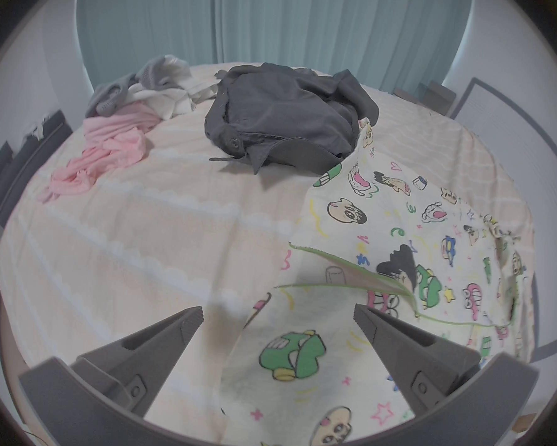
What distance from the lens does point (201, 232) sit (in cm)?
14.2

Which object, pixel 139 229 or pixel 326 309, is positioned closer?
pixel 326 309

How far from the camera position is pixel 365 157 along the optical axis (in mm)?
213

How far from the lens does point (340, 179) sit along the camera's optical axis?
0.172 metres

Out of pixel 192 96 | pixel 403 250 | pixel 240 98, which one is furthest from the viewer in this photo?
pixel 192 96

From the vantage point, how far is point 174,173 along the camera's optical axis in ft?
0.589

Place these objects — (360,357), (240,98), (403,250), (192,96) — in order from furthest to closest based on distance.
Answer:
1. (192,96)
2. (240,98)
3. (403,250)
4. (360,357)

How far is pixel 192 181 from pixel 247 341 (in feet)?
0.570

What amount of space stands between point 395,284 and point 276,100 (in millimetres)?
202

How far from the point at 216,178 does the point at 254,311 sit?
0.146 meters

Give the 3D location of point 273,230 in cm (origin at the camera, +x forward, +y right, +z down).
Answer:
(14.9, -0.5, 0.6)

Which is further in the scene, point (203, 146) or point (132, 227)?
point (203, 146)

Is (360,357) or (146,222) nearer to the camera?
(360,357)

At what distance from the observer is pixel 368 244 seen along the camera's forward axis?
0.125 metres

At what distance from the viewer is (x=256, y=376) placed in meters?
0.085

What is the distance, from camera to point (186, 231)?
141 mm

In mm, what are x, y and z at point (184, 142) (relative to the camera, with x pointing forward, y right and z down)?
(219, -147, -129)

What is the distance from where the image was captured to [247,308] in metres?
0.112

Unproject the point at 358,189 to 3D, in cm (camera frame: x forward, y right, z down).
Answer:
(17.9, 9.5, -4.0)

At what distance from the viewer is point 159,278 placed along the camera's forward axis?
115mm

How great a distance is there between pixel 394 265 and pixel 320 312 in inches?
2.83

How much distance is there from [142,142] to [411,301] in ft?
1.287

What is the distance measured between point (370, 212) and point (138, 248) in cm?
23.9
